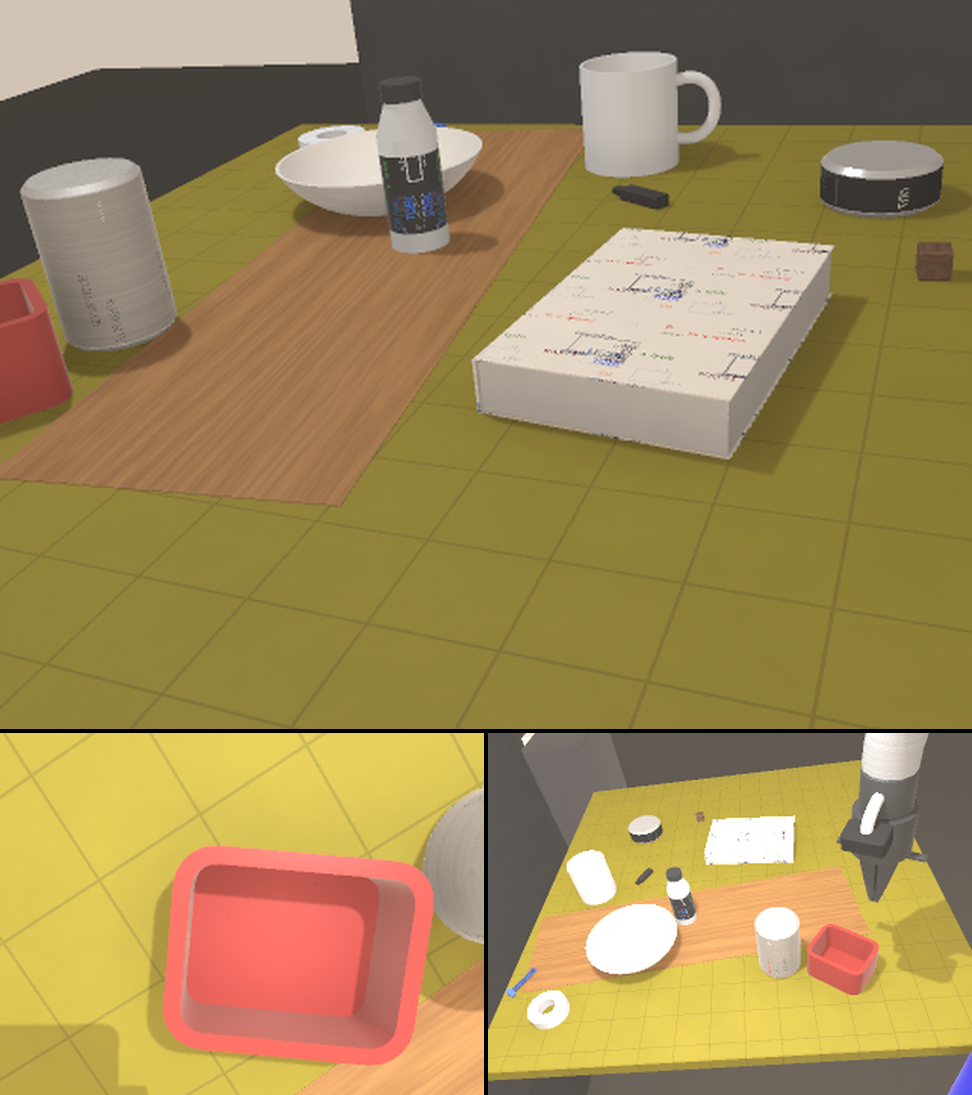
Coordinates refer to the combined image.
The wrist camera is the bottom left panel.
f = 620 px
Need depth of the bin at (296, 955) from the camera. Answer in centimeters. 30.0
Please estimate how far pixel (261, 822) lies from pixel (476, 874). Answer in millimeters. 102
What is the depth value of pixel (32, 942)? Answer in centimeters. 29.7
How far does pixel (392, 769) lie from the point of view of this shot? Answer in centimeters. 29.9
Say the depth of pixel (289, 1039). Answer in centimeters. 25.3
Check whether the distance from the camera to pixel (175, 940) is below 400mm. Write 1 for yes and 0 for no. 1
